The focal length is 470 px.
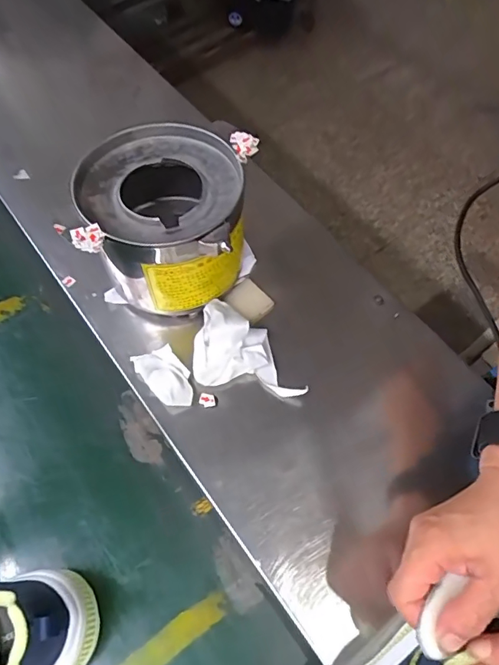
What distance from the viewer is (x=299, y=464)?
40.2cm

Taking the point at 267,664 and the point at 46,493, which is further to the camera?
the point at 46,493

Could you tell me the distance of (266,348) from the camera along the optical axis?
44.5 centimetres

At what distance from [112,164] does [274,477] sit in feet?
1.011

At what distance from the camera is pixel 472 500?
0.290 meters

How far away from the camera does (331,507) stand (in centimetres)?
38.0

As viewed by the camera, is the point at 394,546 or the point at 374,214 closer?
the point at 394,546

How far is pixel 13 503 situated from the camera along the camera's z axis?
404 millimetres

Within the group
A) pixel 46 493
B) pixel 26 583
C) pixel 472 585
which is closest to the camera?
pixel 472 585

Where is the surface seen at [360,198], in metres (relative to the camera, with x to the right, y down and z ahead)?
(0.355, -0.430, 1.512)

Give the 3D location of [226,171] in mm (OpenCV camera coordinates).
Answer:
(-21, -145, 424)

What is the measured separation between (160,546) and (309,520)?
0.417 ft

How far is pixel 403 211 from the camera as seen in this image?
1.479m

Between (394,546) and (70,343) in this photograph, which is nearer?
(394,546)

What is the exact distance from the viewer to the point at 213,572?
38.3 centimetres

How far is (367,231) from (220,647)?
127.7cm

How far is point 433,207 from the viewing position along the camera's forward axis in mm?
1483

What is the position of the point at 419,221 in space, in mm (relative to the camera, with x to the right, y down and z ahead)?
(525, -341, 1454)

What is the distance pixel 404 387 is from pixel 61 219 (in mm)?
477

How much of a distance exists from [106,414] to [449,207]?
1367 millimetres

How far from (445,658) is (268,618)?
14.3 centimetres

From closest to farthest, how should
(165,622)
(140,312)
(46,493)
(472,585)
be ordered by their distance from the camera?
(472,585), (165,622), (46,493), (140,312)

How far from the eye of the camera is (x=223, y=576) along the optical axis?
38.1 centimetres
